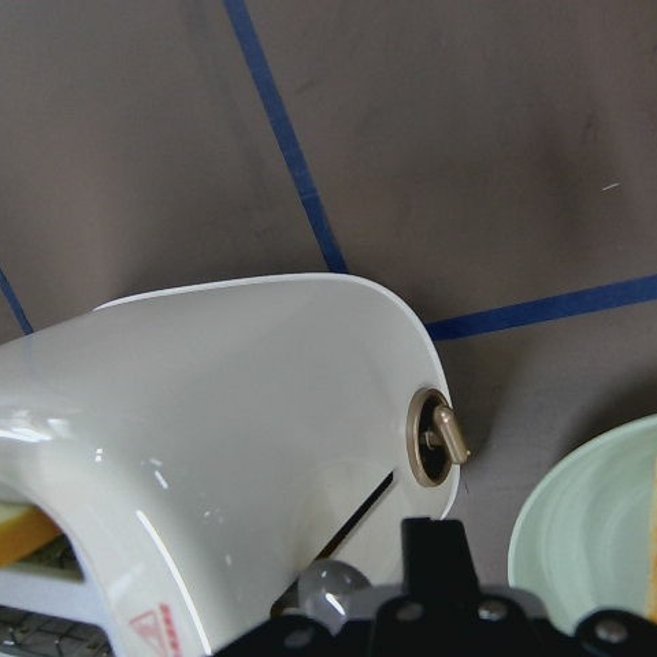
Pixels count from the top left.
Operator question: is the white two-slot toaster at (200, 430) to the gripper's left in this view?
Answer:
yes
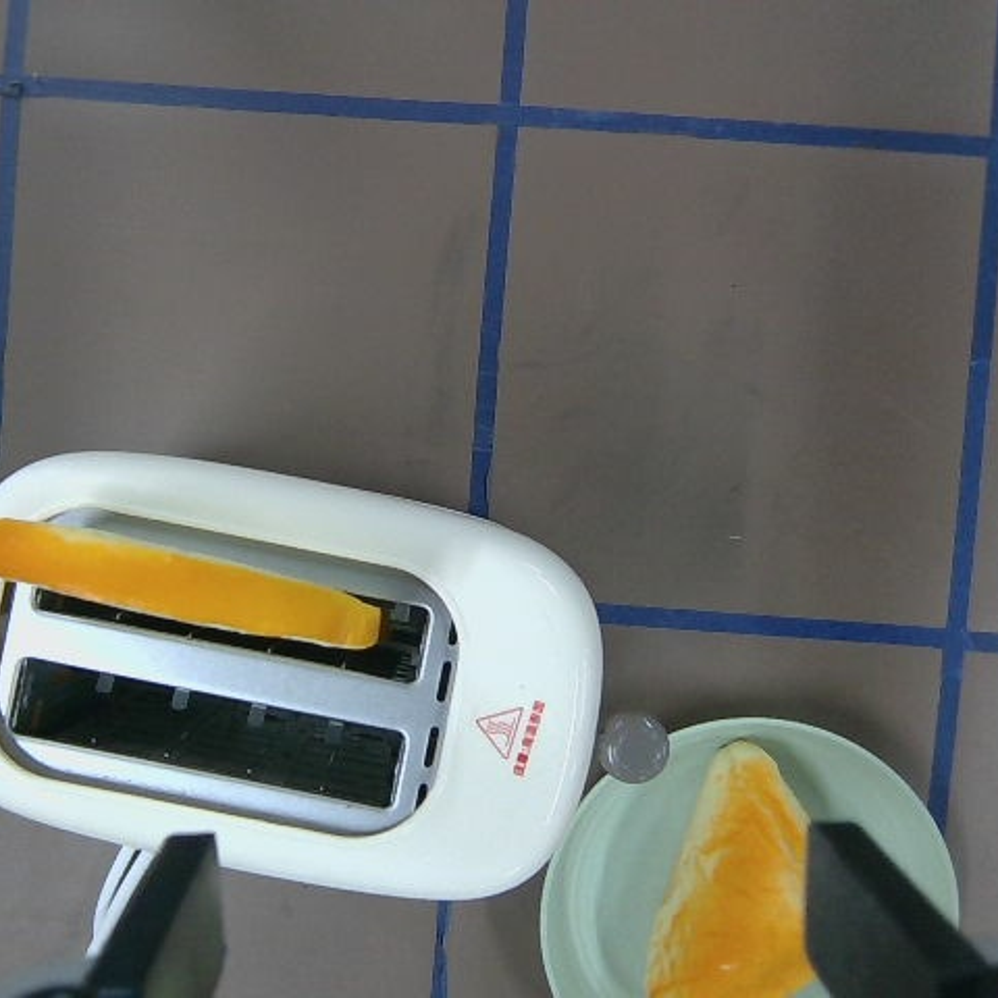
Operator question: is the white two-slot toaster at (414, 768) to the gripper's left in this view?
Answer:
yes
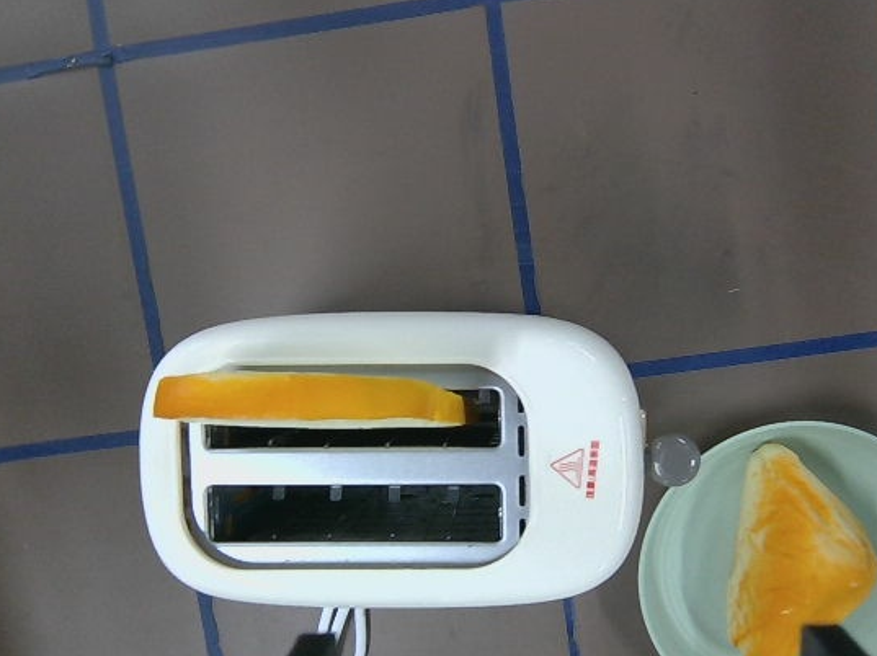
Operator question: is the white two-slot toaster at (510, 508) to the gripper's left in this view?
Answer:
yes
